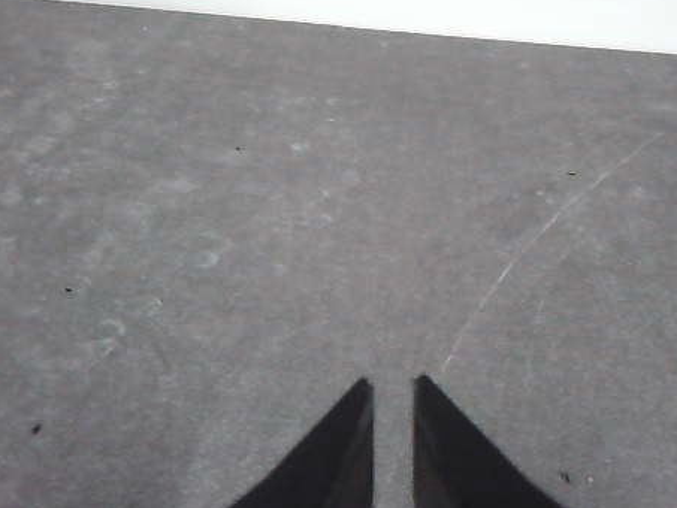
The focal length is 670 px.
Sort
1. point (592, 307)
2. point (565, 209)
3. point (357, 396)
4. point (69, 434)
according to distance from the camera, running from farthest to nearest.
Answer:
point (565, 209), point (592, 307), point (69, 434), point (357, 396)

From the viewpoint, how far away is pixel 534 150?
0.482 metres

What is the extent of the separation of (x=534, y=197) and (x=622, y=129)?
15.5cm

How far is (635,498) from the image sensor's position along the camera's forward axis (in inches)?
9.60

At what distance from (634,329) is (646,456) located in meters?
0.079

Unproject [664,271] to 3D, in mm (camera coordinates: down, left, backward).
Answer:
(10, -182, -365)

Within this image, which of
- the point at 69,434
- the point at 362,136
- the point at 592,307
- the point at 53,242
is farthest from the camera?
the point at 362,136

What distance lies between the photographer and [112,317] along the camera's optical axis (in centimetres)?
31.2

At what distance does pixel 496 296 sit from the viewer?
1.110ft

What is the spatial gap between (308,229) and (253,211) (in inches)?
1.41

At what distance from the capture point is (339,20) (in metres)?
0.681

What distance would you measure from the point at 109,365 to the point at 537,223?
0.817 feet

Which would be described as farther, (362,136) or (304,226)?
(362,136)

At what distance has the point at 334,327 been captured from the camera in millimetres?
313

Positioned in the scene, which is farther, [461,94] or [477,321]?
[461,94]

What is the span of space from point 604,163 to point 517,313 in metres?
0.198

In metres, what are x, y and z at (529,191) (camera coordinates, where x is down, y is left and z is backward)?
(-0.040, -0.125, -0.430)

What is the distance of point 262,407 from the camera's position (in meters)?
0.273

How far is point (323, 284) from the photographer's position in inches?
13.37

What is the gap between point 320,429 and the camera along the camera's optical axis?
0.334ft

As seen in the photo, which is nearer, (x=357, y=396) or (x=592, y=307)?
(x=357, y=396)

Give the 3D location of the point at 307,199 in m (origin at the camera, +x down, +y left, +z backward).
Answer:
(-0.033, 0.019, -0.407)

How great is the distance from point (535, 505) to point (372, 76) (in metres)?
0.538
